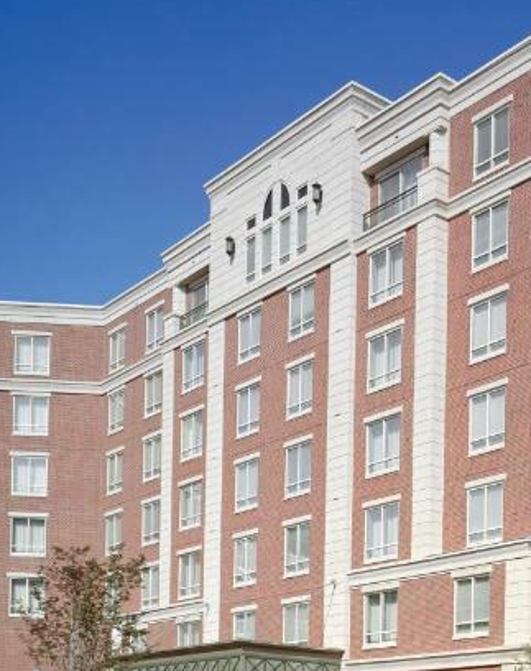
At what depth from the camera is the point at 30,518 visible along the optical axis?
230 feet

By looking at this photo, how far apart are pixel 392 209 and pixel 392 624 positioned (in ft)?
48.8

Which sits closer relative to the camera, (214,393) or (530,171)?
(530,171)

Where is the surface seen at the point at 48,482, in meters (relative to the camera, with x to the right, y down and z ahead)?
(-11.09, 7.55, 70.76)

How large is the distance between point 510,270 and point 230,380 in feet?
56.9

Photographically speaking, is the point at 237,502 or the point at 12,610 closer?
the point at 237,502

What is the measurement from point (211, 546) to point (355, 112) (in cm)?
1862

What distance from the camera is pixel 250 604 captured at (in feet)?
177

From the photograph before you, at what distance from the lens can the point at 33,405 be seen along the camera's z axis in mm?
71828

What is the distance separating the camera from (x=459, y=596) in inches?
1668

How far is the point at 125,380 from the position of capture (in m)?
68.6

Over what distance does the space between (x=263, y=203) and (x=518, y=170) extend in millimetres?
15880

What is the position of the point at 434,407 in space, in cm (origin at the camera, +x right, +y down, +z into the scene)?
(564, 237, 4560)

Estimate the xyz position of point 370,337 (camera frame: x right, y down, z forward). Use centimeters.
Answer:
(375, 9, 4910)

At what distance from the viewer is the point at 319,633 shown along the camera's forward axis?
160ft

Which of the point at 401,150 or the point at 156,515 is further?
the point at 156,515

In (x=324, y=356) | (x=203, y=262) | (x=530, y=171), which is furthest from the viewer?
(x=203, y=262)

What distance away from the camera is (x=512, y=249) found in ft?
144

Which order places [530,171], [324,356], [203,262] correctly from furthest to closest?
[203,262] → [324,356] → [530,171]

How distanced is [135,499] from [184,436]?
5.96 meters

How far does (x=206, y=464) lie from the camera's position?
58.7m

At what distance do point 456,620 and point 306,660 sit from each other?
686 centimetres

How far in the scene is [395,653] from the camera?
44879mm
